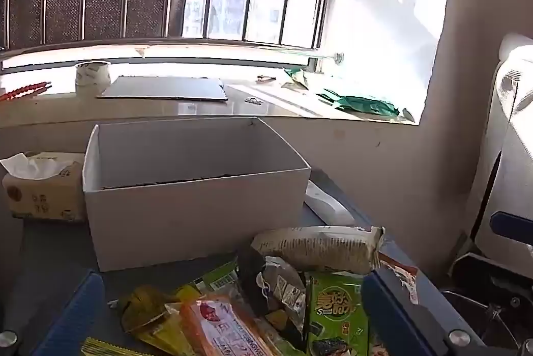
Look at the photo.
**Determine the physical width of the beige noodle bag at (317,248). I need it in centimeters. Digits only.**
5.1

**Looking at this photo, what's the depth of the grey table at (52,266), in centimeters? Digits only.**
35.1

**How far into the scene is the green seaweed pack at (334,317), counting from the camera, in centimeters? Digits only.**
30.7

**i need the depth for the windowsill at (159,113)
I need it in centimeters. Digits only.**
54.3

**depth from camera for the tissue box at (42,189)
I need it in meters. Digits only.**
0.390

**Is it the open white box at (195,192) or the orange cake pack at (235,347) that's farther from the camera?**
open white box

